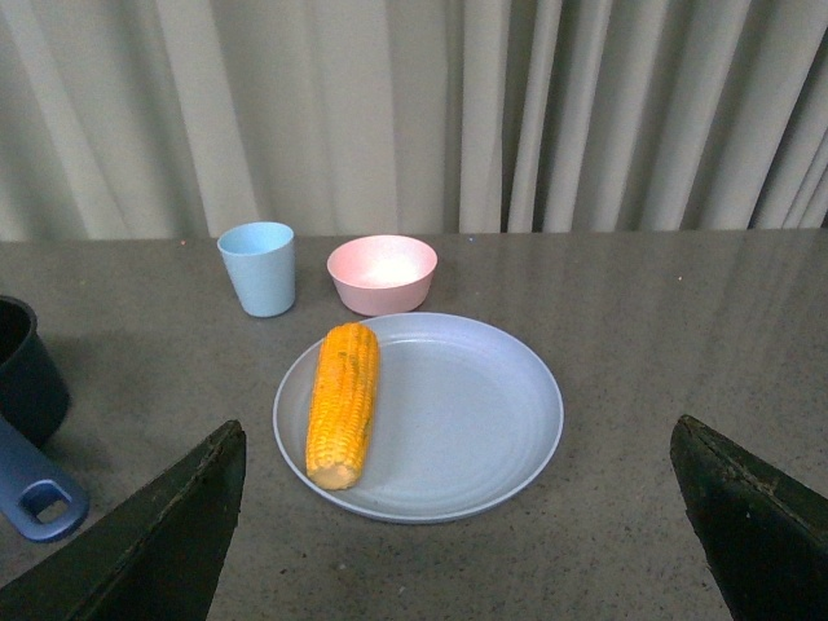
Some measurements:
The width of the corn near (340,417) is five centimetres.
The image puts the plate near (470,406) at a depth of forty-three centimetres.
The distance from the plate near (470,406) to the corn near (340,417) is twelve centimetres.
